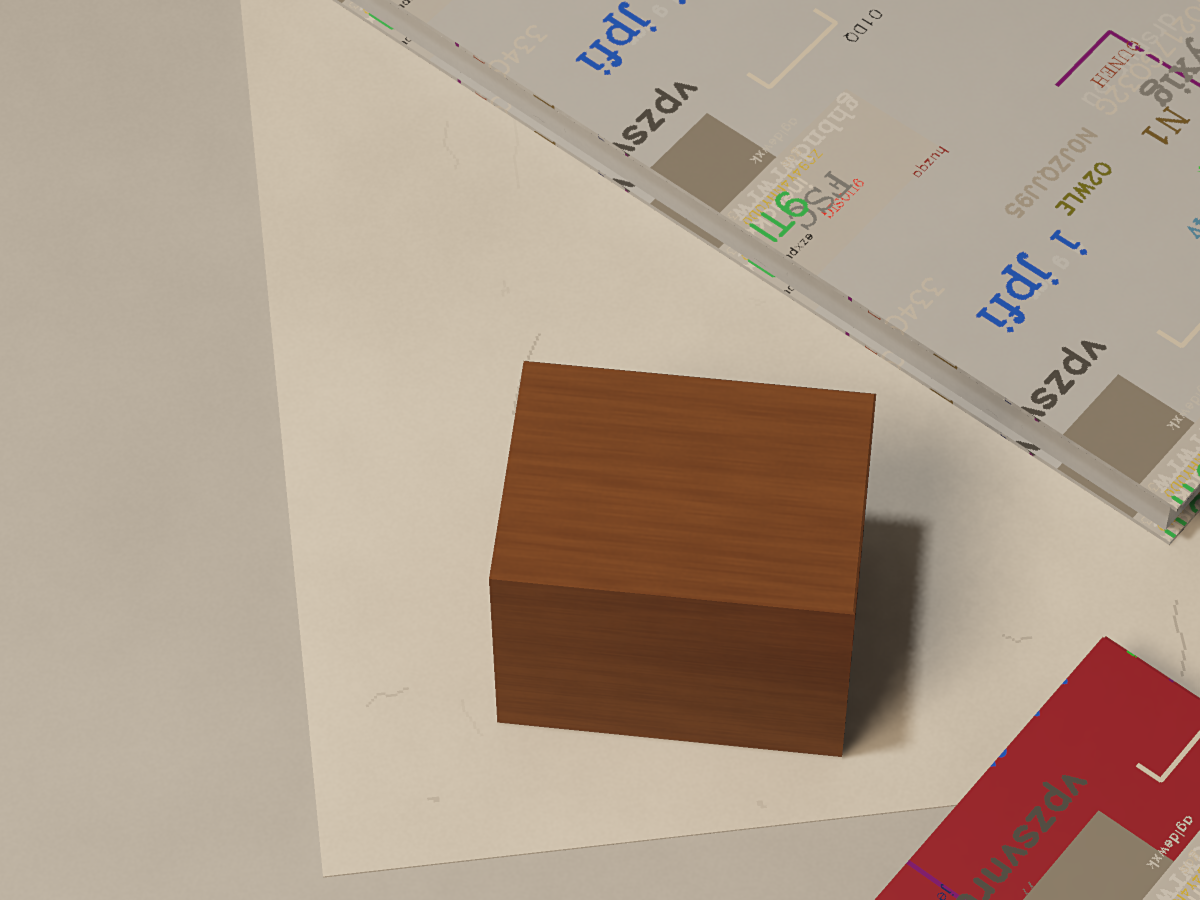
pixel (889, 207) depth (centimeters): 68.1
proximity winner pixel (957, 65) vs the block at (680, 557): block at (680, 557)
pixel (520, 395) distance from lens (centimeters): 61.7
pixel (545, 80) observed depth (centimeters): 69.7
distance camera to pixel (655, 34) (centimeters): 70.3
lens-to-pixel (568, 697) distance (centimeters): 62.6
